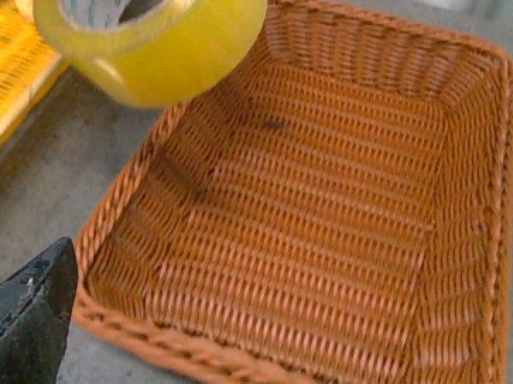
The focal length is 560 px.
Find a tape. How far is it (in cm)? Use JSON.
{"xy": [154, 10], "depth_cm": 24.9}
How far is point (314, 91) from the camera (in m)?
0.504
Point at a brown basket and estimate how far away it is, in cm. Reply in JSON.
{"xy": [298, 246], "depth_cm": 39.3}
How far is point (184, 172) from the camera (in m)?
0.404
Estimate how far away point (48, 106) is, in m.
0.485
